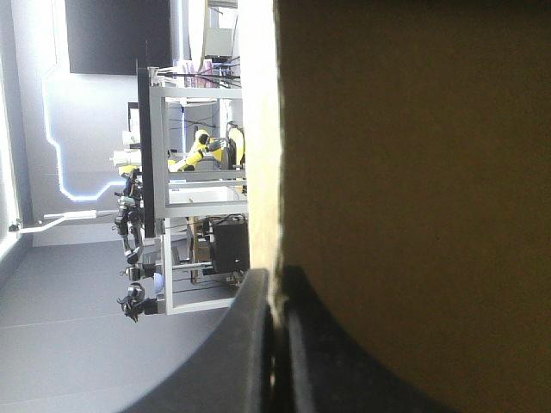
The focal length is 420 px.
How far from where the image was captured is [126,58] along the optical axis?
15.263 feet

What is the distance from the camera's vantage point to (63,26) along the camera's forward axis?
14.628ft

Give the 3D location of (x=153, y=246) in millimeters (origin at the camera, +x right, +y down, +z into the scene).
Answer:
(-747, 388, 2694)

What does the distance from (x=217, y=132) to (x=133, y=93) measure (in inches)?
44.21

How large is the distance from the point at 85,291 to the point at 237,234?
65.02 inches

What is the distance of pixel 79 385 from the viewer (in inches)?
127.26

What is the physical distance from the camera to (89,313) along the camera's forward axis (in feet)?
13.172

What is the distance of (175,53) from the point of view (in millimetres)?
4759

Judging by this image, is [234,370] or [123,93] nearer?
[234,370]

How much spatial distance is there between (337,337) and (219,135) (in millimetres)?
5422

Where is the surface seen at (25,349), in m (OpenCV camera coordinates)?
(-2.003, 1.340, 3.494)

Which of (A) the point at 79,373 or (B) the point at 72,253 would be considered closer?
(A) the point at 79,373

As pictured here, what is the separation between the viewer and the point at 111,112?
476.5 cm

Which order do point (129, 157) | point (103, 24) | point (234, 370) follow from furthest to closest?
point (103, 24), point (129, 157), point (234, 370)

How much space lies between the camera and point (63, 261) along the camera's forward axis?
4.761 meters

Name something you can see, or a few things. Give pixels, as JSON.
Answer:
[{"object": "board", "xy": [413, 172]}]

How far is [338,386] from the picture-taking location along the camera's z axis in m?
0.064

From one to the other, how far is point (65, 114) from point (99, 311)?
7.025 feet
